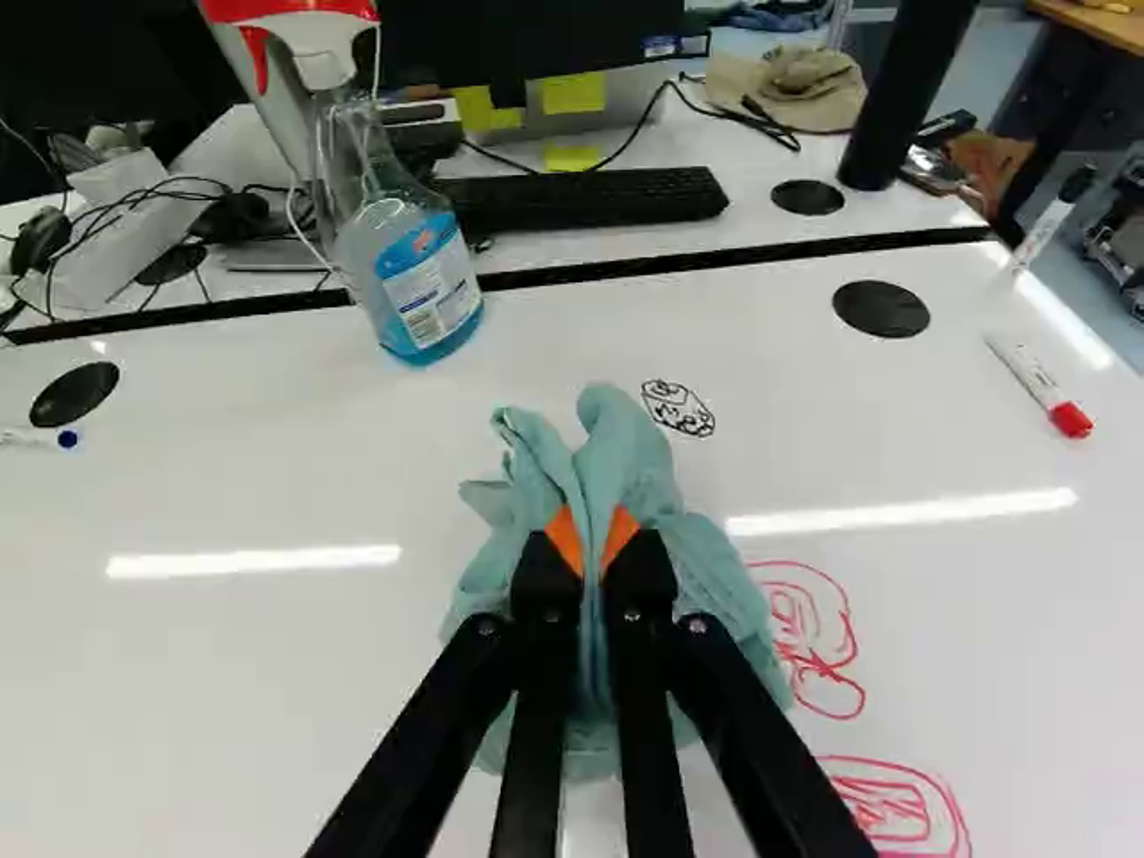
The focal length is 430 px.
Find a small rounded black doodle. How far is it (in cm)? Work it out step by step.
Position in the image: (680, 408)
Endpoints: (640, 389), (714, 425)
Size in pixels = sqrt((714 - 640)^2 + (425 - 389)^2) = 82 px
Physical size ≈ 7.2 cm
Depth = focal length * physical size / size in pixels = 430 * 7.2 / 82 = 37.8 cm
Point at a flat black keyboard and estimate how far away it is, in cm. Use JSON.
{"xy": [583, 201], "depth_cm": 52.1}
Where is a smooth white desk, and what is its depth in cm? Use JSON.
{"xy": [235, 696], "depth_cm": 25.9}
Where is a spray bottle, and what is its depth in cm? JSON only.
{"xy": [426, 295], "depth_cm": 36.9}
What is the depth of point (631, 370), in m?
0.398
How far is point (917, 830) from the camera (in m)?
0.205
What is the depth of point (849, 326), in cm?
41.5
